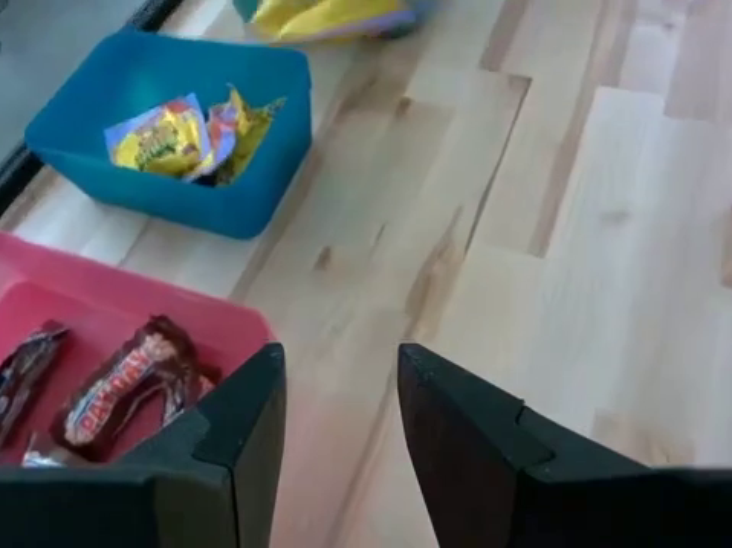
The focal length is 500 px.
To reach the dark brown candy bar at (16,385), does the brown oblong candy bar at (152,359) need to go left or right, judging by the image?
left
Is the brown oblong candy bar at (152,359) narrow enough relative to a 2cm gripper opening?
No.
